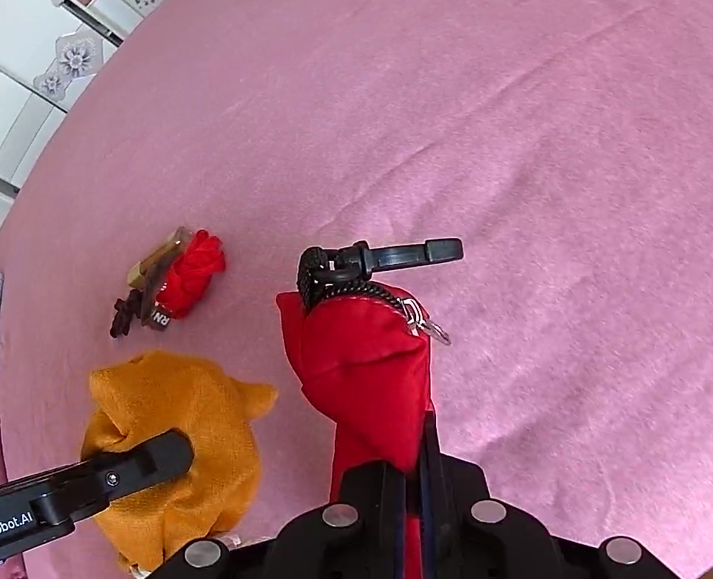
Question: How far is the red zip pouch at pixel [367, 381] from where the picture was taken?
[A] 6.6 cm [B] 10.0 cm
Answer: B

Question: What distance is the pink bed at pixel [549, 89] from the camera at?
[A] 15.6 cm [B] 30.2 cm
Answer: B

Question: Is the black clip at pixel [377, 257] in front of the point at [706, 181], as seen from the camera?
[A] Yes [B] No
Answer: A

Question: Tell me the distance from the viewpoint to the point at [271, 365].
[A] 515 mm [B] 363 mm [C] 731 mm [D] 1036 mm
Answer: B

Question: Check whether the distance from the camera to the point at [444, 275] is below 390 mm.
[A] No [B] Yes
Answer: B

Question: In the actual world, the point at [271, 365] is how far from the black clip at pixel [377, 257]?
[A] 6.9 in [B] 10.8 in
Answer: B

